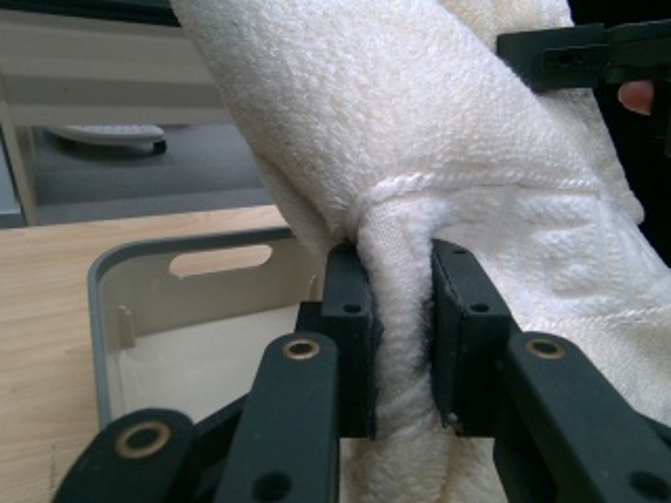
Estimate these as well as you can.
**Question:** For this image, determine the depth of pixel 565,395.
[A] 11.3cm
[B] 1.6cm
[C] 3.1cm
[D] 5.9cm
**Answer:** D

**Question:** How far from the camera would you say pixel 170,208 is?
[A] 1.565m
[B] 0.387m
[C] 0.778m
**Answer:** A

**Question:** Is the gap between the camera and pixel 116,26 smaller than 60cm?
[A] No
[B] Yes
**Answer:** A

